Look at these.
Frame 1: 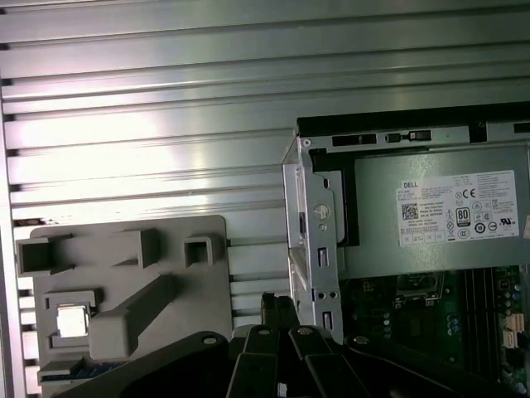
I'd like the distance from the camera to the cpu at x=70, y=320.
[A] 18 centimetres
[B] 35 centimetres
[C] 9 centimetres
[B] 35 centimetres
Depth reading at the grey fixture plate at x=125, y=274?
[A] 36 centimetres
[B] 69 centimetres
[A] 36 centimetres
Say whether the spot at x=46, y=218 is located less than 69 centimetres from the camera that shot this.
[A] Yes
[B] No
[A] Yes
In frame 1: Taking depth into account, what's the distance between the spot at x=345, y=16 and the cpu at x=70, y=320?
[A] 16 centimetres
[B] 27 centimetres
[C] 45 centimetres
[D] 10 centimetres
[C] 45 centimetres
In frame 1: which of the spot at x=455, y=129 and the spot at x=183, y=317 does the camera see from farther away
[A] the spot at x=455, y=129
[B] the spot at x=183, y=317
[B] the spot at x=183, y=317
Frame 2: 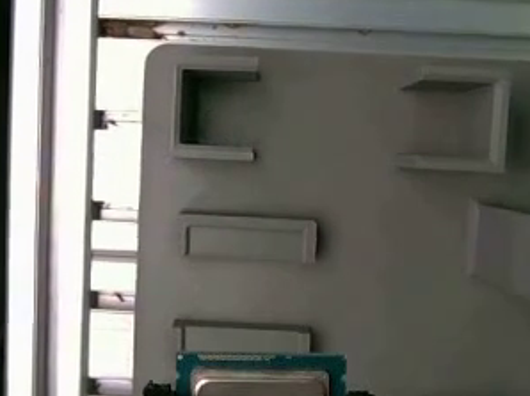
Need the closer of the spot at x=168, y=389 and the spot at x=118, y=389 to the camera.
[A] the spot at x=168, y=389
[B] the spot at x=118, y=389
[A] the spot at x=168, y=389
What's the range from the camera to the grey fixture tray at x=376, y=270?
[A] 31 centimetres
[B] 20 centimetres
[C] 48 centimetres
[A] 31 centimetres
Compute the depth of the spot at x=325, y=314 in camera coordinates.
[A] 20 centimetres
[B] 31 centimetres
[B] 31 centimetres
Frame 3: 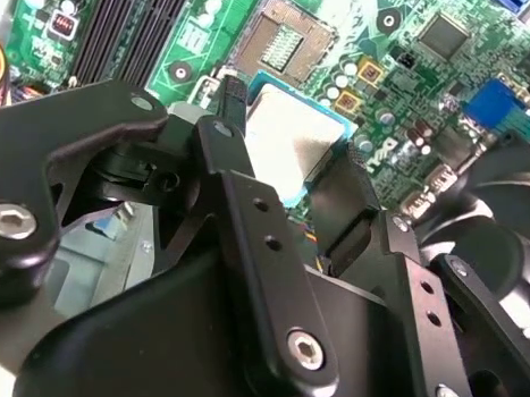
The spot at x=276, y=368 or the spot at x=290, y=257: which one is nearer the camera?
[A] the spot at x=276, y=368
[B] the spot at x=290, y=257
[A] the spot at x=276, y=368
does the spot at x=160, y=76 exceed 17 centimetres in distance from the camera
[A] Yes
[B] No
[A] Yes
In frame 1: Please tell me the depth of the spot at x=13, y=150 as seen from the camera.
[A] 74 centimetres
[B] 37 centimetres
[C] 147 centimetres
[B] 37 centimetres
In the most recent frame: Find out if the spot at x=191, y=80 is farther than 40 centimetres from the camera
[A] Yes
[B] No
[B] No
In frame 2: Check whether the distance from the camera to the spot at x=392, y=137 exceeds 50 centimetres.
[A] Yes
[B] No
[B] No
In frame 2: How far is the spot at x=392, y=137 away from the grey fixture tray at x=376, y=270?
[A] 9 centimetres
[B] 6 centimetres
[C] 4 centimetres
[B] 6 centimetres
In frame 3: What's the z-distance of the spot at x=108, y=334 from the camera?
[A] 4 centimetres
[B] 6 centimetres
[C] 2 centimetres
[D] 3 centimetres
[B] 6 centimetres
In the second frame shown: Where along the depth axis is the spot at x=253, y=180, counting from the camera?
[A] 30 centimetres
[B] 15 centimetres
[A] 30 centimetres
